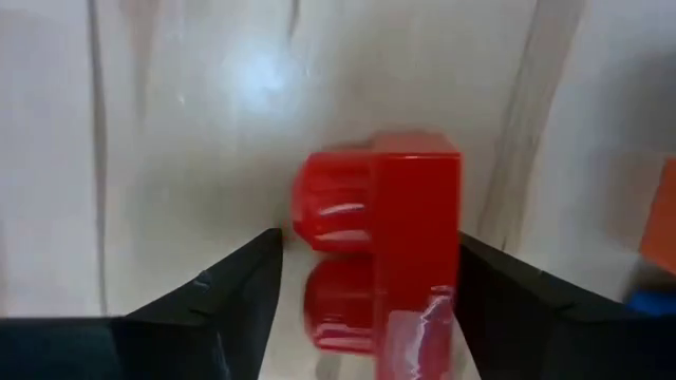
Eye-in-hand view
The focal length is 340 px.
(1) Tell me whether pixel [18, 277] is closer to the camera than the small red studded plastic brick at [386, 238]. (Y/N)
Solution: N.
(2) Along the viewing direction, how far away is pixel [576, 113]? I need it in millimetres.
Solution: 92
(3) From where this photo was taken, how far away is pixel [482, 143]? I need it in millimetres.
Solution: 95
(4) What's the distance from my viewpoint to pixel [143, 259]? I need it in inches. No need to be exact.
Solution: 4
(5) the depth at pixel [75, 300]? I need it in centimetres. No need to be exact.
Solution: 11
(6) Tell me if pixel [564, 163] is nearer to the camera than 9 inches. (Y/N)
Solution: Y.
